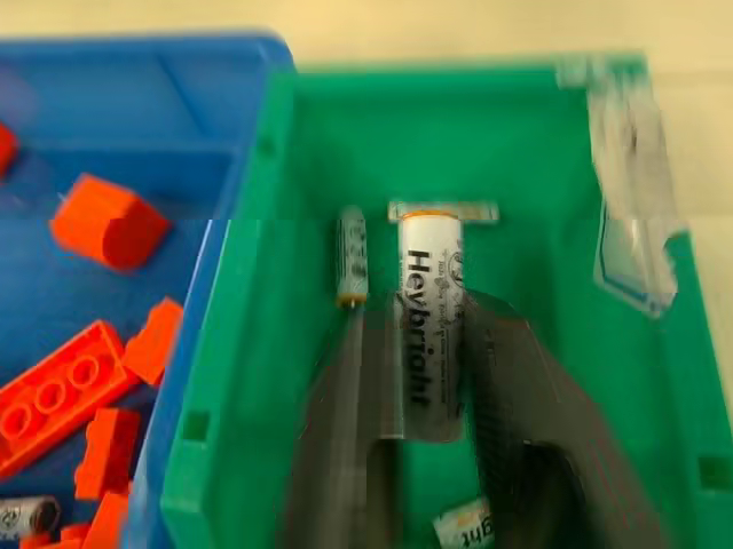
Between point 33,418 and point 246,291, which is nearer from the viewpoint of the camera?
point 246,291

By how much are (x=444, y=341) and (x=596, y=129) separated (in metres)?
0.090

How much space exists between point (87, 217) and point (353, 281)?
0.127 m

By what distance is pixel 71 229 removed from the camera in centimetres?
20.8

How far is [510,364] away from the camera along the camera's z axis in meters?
0.066

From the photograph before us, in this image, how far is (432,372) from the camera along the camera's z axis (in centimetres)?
8.7

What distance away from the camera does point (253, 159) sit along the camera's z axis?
0.147 meters

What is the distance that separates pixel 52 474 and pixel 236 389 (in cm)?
13.1

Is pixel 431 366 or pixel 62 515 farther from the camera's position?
pixel 62 515

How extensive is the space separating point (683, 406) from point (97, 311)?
0.776 feet

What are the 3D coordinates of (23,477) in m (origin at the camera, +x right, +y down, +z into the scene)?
(-0.140, 0.085, 0.185)

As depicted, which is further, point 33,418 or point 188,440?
point 33,418

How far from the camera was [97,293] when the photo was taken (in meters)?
0.226

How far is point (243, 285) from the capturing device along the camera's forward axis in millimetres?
125

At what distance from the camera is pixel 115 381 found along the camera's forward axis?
185mm

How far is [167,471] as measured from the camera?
3.96 inches

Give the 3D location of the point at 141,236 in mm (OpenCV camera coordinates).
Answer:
(-108, -19, 220)
